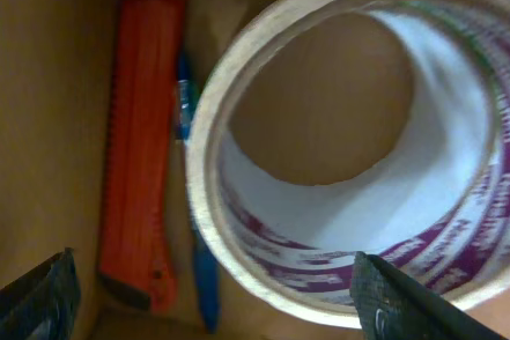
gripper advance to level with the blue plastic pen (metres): 0.067
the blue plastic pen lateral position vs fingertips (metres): 0.007 to the left
